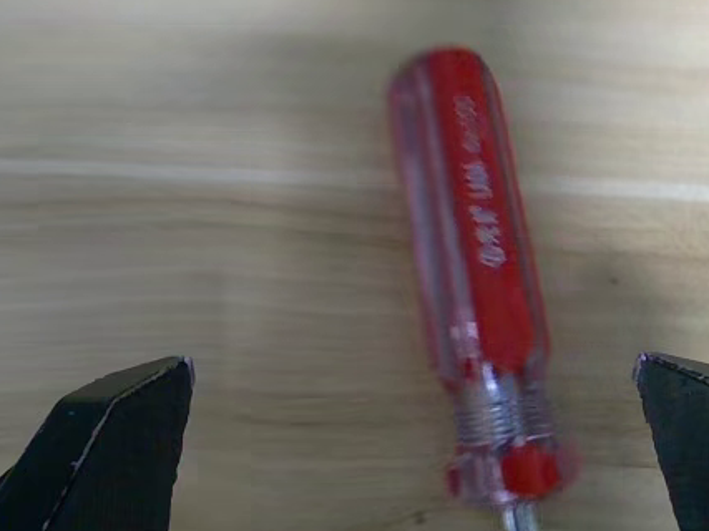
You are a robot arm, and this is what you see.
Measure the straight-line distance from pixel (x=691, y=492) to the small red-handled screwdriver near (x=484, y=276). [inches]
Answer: 1.9 inches
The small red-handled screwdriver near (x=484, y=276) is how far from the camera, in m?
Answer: 0.115 meters
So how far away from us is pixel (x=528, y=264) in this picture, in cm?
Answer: 12.0 centimeters
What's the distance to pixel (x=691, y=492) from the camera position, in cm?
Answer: 8.4 centimeters
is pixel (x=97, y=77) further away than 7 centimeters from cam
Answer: Yes
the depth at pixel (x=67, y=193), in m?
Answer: 0.135 meters
